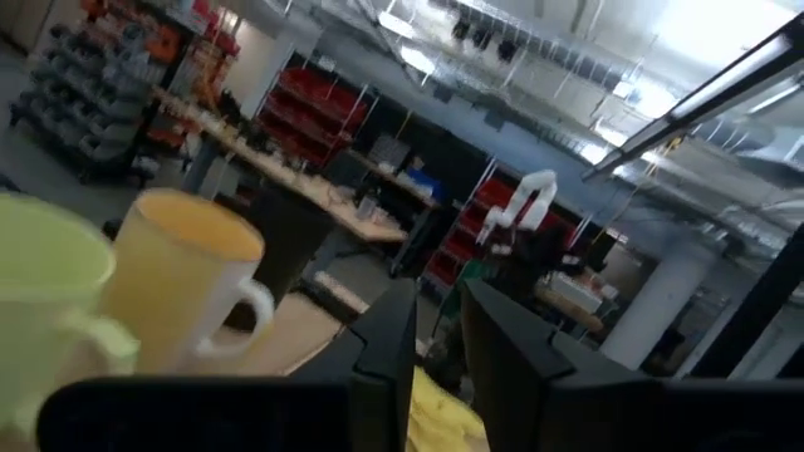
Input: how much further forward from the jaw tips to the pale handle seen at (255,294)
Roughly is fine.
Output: 0.14 metres along the approach axis.
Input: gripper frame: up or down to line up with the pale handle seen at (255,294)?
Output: You'd move down.
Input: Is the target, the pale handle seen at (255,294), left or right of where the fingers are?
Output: That's left.
